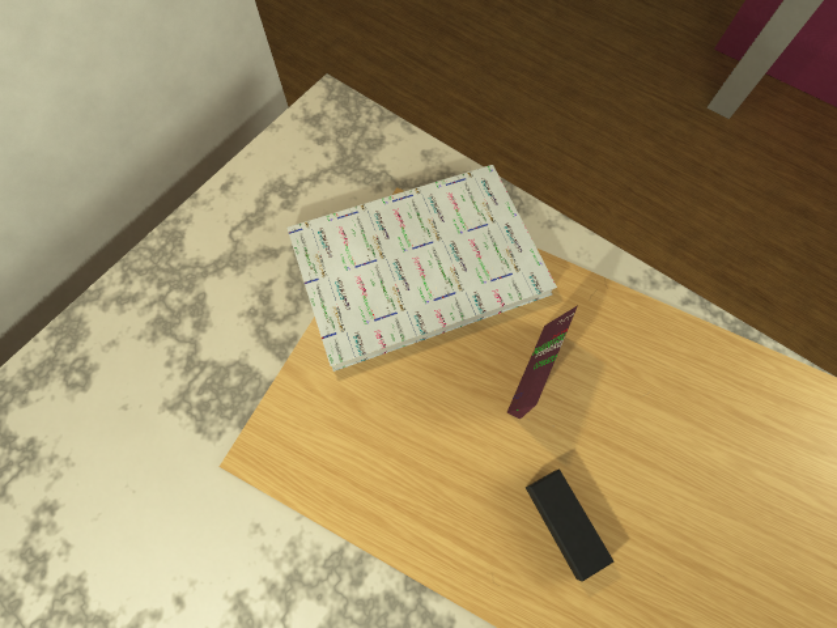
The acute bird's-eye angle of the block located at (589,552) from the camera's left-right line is 63 deg.
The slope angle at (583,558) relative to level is 0 deg.
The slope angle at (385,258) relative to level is 0 deg.
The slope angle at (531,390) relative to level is 78 deg.
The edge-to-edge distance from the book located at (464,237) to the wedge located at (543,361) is 0.03 m.
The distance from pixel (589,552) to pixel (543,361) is 0.15 m.
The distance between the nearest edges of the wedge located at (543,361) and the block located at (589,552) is 0.05 m.
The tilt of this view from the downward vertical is 22 deg.
